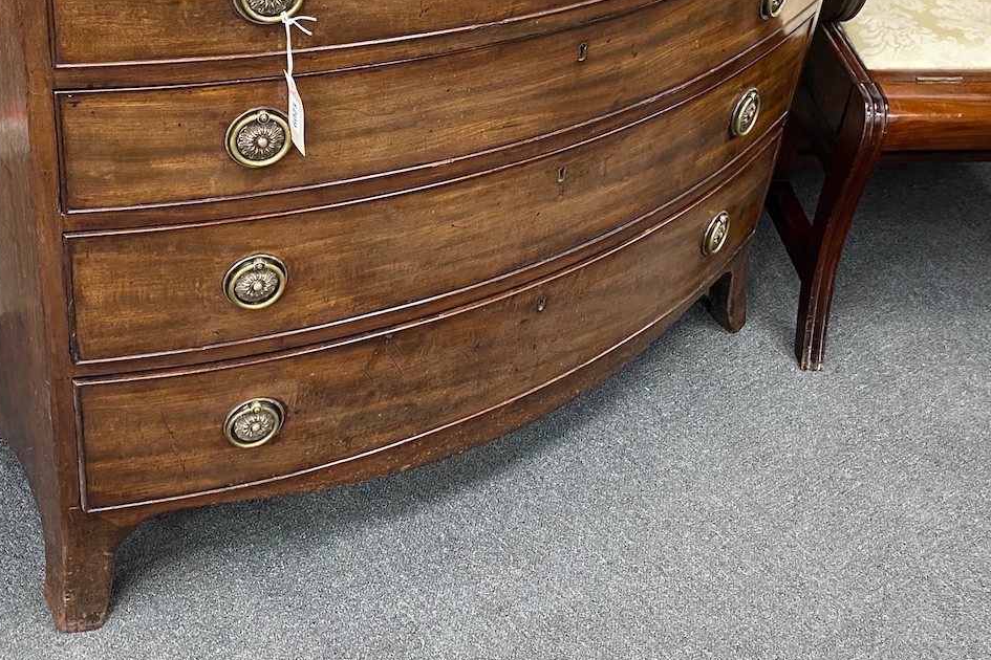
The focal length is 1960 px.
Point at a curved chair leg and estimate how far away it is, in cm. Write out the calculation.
Position in the image: (838, 215)
Opposite edges: (799, 365), (871, 84)
Span in the image = √((871 - 799)² + (365 - 84)²) = 290 px
True span ≈ 38.4 cm
Distance = focal length · true span / span in the image = 1960 · 38.4 / 290 = 259.5 cm
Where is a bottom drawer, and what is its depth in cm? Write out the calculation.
Position in the image: (401, 370)
Opposite edges: (85, 479), (757, 215)
Span in the image = √((757 - 85)² + (479 - 215)²) = 722 px
True span ≈ 78.6 cm
Distance = focal length · true span / span in the image = 1960 · 78.6 / 722 = 213.4 cm
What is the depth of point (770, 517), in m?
2.41
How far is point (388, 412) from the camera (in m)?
2.15
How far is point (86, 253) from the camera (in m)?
1.90
